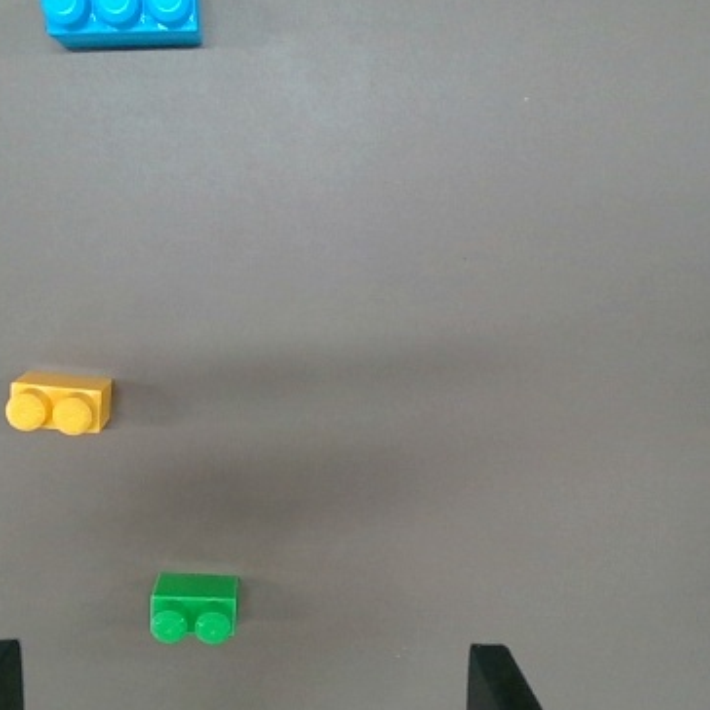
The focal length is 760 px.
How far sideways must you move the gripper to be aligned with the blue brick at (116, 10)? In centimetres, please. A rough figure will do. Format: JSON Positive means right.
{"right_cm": -10}
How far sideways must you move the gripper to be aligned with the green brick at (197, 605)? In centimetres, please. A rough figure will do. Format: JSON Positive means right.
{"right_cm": -6}
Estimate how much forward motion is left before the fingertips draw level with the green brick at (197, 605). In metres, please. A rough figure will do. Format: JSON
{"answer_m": 0.39}
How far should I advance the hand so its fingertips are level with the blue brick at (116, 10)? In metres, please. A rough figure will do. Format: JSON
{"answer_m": 0.32}
